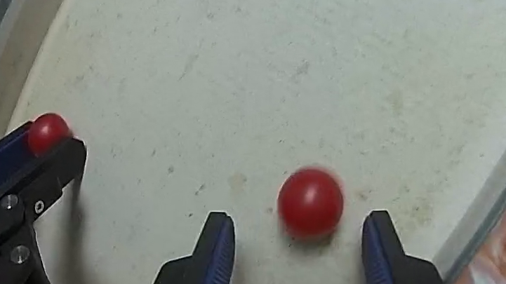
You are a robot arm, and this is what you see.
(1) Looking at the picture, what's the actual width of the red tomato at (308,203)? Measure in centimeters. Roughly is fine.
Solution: 2 cm
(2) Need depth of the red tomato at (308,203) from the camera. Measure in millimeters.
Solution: 125 mm
